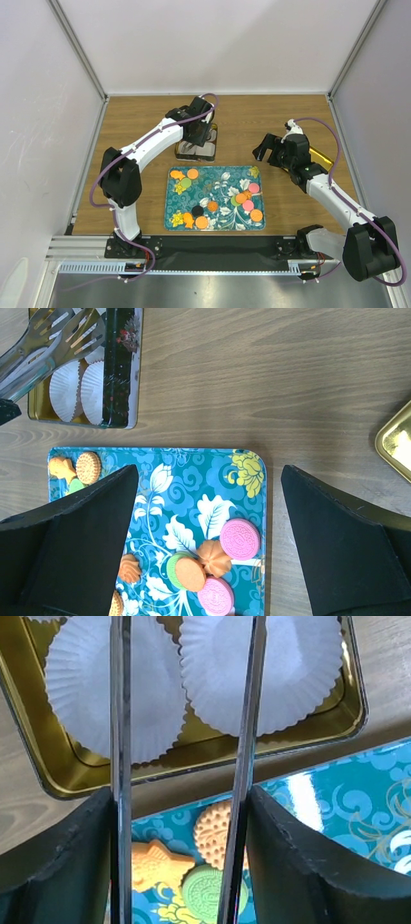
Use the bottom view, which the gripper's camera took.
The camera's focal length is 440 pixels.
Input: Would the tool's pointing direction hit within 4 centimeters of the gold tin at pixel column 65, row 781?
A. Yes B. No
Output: B. No
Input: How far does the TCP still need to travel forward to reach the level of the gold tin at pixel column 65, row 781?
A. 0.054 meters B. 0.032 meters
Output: A. 0.054 meters
